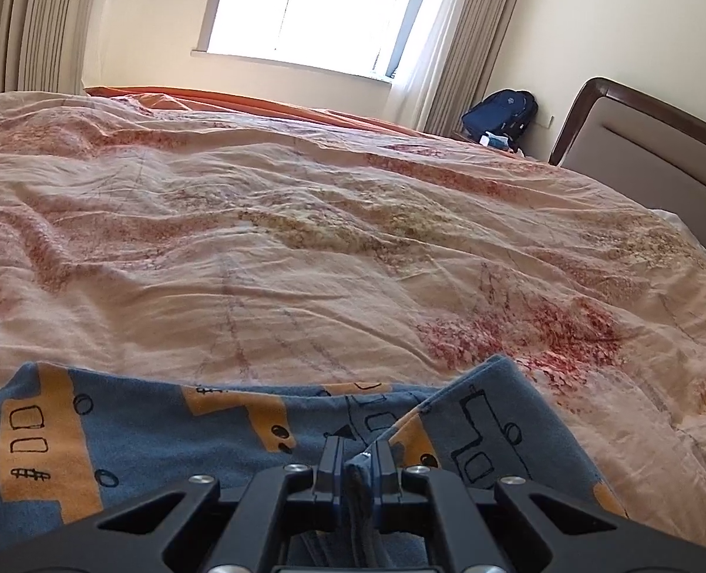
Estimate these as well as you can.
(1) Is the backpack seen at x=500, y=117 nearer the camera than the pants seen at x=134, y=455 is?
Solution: no
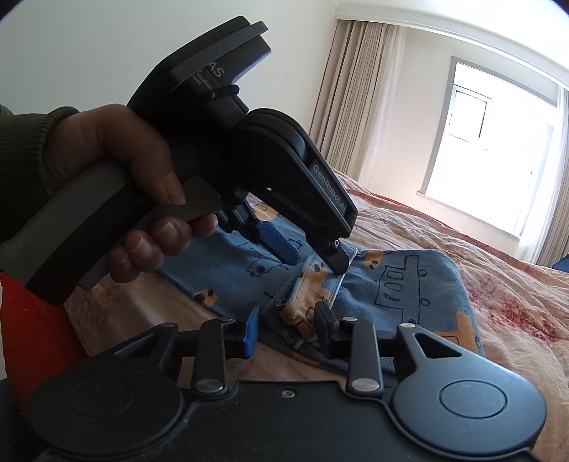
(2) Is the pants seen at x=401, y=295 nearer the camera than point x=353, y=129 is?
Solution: yes
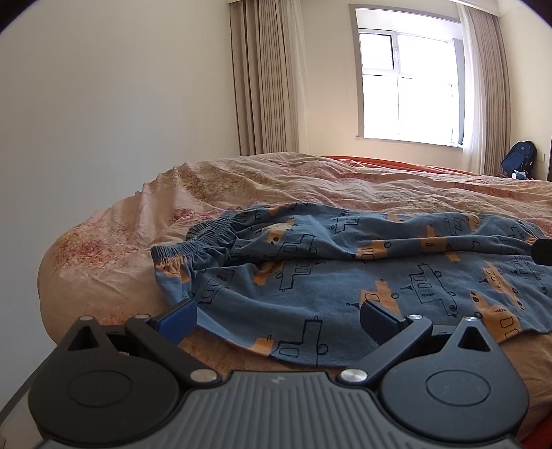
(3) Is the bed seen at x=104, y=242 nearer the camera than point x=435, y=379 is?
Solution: no
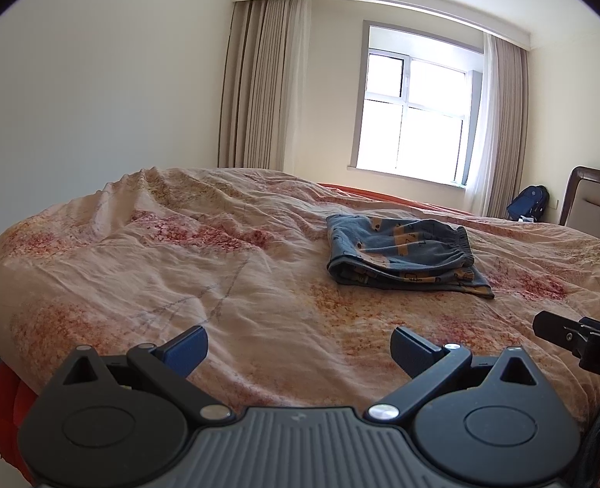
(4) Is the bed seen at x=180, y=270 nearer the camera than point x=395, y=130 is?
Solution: yes
